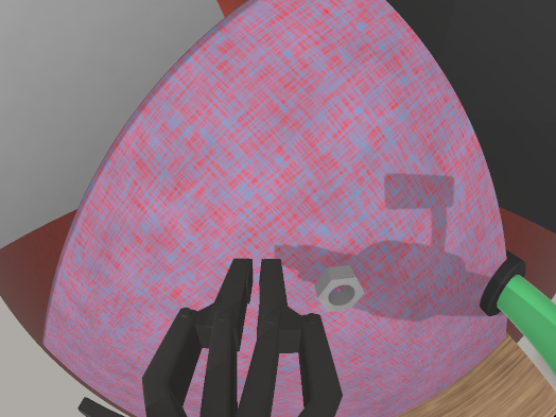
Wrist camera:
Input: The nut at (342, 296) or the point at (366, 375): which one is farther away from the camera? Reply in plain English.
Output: Of the nut at (342, 296) and the point at (366, 375), the one with the larger depth is the point at (366, 375).
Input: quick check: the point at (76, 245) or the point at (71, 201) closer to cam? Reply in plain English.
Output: Weighing the point at (76, 245) against the point at (71, 201) for camera distance, the nearer is the point at (76, 245).
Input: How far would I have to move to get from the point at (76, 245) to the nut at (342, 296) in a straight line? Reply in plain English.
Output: The real-world distance between the point at (76, 245) and the nut at (342, 296) is approximately 10.2 inches.
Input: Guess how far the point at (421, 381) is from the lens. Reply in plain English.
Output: Along the camera's viewing axis, the point at (421, 381) is 10.1 inches out.
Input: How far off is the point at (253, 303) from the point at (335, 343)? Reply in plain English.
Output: Measured point to point, the point at (335, 343) and the point at (253, 303) are 4.0 inches apart.
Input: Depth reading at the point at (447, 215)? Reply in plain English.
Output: The distance from the camera to the point at (447, 215) is 6.0 inches.
